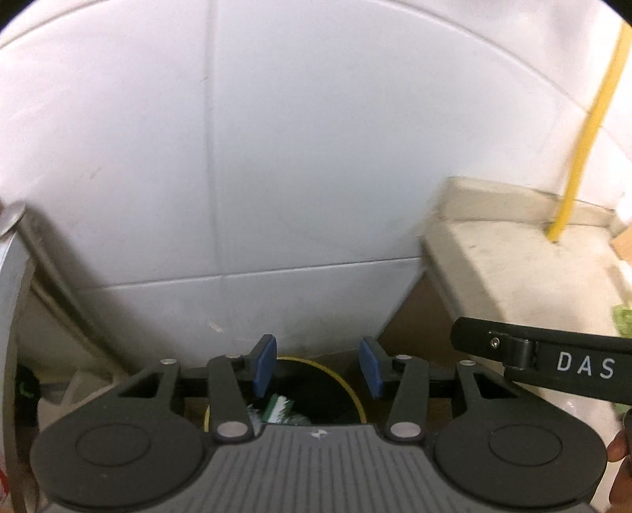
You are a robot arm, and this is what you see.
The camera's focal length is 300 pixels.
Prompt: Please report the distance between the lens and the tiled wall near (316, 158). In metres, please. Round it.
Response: Roughly 0.20 m from the viewpoint.

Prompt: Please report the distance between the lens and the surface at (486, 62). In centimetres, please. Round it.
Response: Its depth is about 15 cm.

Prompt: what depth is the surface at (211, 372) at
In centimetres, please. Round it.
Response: I'd say 9 cm.

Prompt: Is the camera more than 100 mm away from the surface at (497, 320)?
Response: yes

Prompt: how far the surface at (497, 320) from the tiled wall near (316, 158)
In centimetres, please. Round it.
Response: Straight line: 19 cm.

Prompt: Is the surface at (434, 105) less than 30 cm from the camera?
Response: yes

